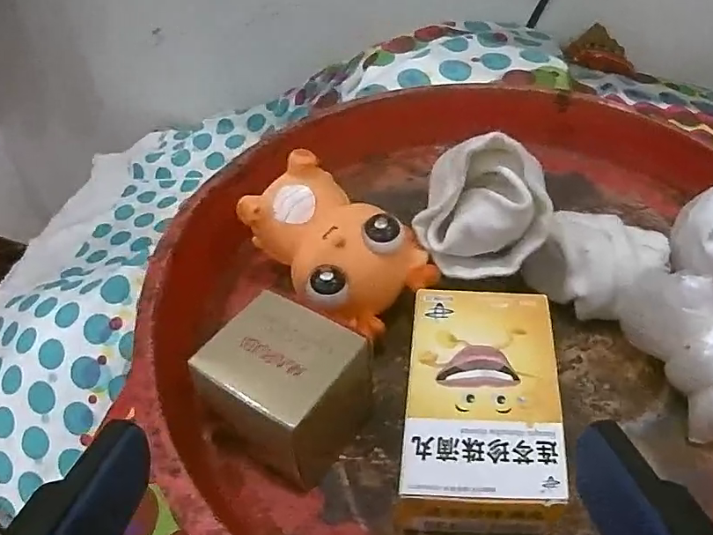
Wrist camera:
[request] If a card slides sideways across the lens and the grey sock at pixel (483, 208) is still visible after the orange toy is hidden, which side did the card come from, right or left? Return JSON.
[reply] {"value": "left"}
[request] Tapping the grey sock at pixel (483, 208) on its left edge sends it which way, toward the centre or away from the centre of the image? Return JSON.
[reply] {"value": "away from the centre"}
